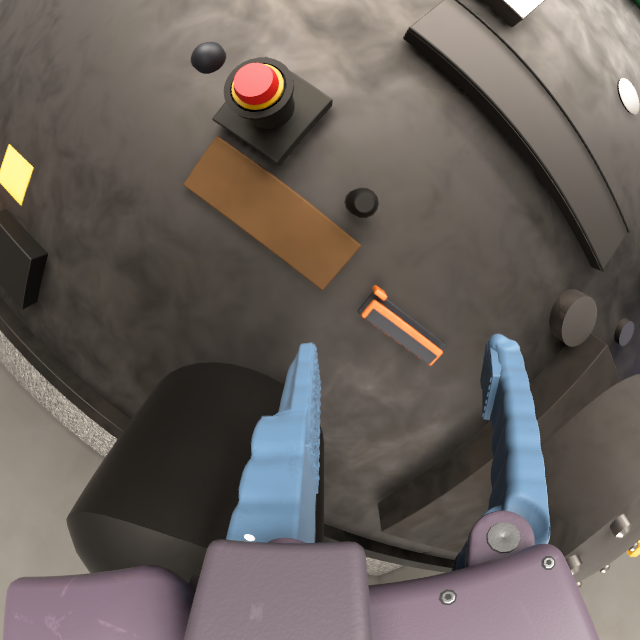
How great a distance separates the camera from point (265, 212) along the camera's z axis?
27.5 cm

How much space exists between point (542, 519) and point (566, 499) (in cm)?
34.5

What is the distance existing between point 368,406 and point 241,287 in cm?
21.0

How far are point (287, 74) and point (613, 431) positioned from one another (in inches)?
20.48

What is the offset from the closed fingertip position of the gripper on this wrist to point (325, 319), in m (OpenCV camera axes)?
(0.007, -0.031, 0.124)

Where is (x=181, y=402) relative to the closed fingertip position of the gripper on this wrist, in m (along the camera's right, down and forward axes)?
(-0.137, 0.051, 0.074)

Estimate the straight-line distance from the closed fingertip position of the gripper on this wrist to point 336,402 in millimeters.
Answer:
182

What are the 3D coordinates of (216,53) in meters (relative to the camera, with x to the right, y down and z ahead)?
(-0.074, -0.191, 0.152)

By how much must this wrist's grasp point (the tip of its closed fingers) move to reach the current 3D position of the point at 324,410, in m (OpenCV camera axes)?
(0.006, 0.083, 0.171)

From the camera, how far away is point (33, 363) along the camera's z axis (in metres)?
0.327

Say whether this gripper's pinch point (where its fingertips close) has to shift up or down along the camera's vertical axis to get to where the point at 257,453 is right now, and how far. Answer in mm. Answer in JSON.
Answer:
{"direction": "down", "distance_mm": 21}

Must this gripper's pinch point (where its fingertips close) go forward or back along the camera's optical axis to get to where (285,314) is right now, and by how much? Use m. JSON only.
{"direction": "forward", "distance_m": 0.122}

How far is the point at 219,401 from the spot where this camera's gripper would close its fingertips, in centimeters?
13.8

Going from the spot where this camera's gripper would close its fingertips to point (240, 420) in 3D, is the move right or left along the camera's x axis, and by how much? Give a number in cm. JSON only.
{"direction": "left", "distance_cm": 7.4}

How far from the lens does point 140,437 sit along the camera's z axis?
229 mm

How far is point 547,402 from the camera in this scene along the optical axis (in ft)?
1.028

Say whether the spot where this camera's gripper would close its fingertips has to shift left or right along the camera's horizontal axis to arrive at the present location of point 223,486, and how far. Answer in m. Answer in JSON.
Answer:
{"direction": "left", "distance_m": 0.072}

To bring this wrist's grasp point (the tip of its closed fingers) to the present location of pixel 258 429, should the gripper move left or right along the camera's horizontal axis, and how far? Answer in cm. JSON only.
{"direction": "left", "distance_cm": 2.5}

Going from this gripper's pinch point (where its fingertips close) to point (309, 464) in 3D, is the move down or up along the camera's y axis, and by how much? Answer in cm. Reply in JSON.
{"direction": "down", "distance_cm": 2.9}

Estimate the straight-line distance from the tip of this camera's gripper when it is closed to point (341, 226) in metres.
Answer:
0.150
